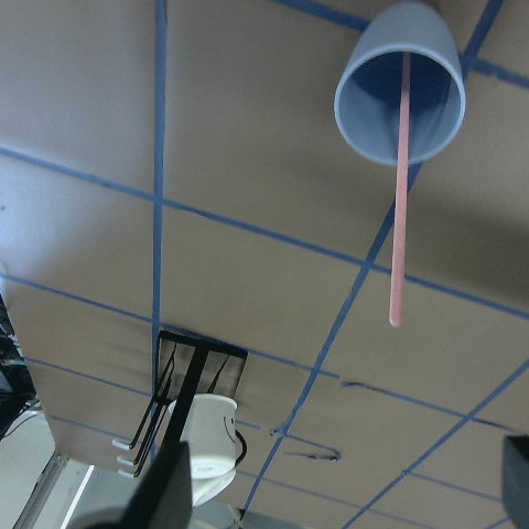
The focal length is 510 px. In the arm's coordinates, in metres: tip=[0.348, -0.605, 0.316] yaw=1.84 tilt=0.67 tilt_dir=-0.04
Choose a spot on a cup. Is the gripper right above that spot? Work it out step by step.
Cup: at (401, 95)
Where the gripper would land: (406, 101)
Offset right in the picture ≈ -0.004 m
Offset up in the picture ≈ 0.000 m
Picture right, in the arm's axes = (cos(yaw), sin(yaw)) = (cos(1.84), sin(1.84)) = (-0.266, 0.964)
Picture up, in the arm's axes = (-sin(yaw), cos(yaw)) = (-0.964, -0.266)
Move = offset right × picture right + offset up × picture up = -0.004 × (-0.266, 0.964) + 0.000 × (-0.964, -0.266) = (0.001, -0.004) m
Target = tip + move = (0.348, -0.605) + (0.001, -0.004) = (0.349, -0.609) m
Length of the move = √(0.001² + (-0.004)²) = 0.004 m
Lined up (within 0.02 m)? 0.004 < 0.02, so yes
